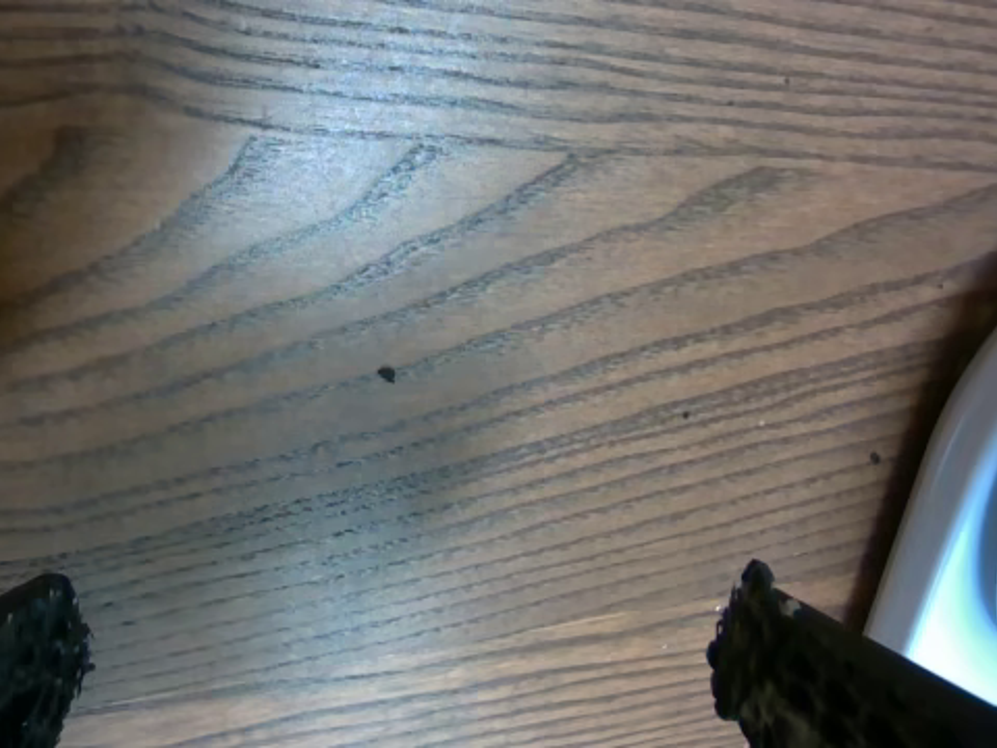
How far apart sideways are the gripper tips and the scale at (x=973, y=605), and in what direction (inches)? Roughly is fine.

6 inches to the right

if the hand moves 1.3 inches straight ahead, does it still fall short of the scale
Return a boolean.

true

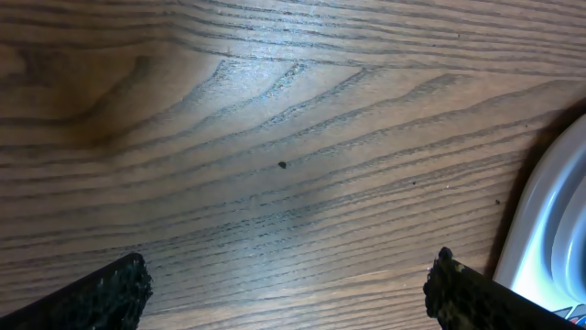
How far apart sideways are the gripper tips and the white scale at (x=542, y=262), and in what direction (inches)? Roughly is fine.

7 inches to the right

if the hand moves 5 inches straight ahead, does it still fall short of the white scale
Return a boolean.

false

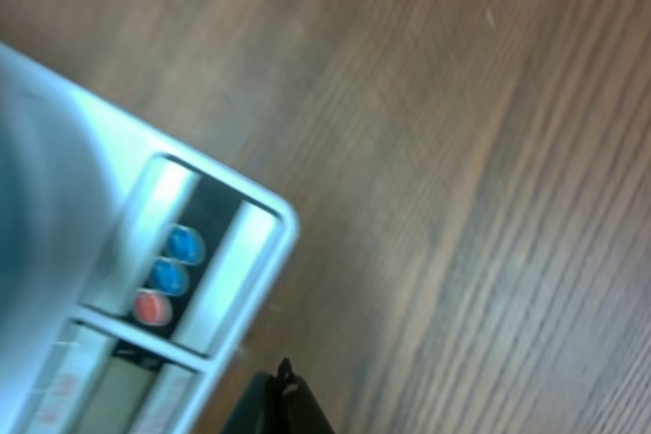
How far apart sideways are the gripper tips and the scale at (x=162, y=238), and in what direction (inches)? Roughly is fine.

2 inches to the left

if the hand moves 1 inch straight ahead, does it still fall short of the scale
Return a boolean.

true

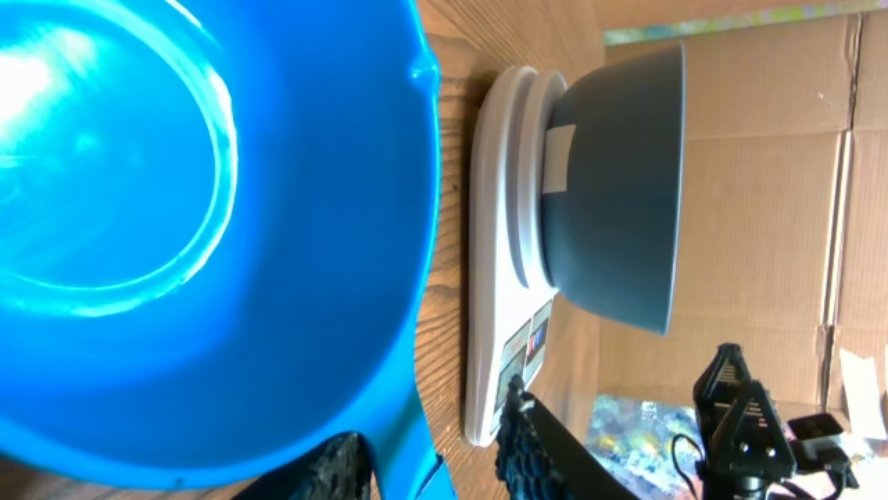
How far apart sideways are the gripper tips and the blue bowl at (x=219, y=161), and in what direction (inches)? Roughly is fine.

2 inches to the left

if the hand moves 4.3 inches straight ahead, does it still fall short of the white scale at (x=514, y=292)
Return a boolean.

true

